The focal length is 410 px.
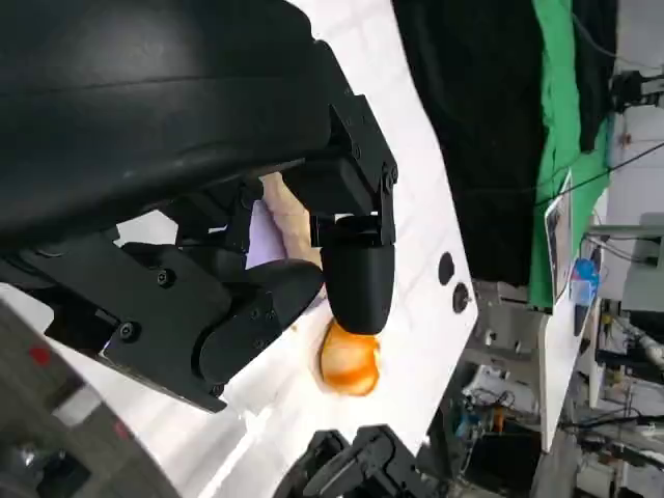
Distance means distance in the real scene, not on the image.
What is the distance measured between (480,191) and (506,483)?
2.02m

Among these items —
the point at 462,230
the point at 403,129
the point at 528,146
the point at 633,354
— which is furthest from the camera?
the point at 633,354

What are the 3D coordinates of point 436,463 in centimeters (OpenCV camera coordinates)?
(31.3, 67.8, 128.9)

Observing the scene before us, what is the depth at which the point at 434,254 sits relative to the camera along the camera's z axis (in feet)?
2.16

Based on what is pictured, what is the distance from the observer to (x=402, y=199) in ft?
1.86

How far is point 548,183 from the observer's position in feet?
2.79

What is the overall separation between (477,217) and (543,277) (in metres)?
0.20

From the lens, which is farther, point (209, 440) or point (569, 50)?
point (569, 50)

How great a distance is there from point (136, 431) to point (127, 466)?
0.91 metres

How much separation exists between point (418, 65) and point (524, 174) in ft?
1.03

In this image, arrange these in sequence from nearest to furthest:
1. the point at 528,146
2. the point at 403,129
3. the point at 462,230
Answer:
the point at 403,129, the point at 528,146, the point at 462,230

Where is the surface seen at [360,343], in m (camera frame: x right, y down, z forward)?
(0.025, 0.103, 0.448)

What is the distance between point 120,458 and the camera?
3.271 ft

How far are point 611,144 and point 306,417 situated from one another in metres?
1.35

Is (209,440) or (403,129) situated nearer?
(209,440)

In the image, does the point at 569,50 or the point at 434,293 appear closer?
the point at 434,293

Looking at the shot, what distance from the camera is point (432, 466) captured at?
1.30 meters

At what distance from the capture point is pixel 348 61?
1.503 ft

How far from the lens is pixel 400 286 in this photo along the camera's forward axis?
580mm

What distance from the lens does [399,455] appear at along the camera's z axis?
0.24m

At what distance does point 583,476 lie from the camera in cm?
401.0

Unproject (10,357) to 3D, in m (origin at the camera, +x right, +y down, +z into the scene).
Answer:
(-0.666, 0.219, 0.823)

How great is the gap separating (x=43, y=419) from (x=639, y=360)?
251.7cm
